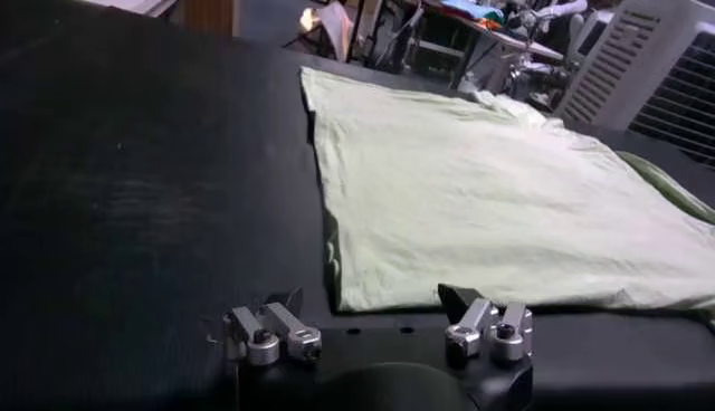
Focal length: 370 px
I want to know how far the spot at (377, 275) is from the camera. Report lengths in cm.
I'd estimate 26.0 centimeters.
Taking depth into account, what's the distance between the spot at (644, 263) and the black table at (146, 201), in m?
Roughly 0.463 meters in a straight line.
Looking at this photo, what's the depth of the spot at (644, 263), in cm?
Roughly 37.4 centimeters.
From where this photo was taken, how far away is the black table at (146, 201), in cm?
That's 25.9 centimeters.
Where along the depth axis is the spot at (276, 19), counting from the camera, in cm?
It's about 409.1 centimeters away.
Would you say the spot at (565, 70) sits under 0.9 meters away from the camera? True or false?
False.
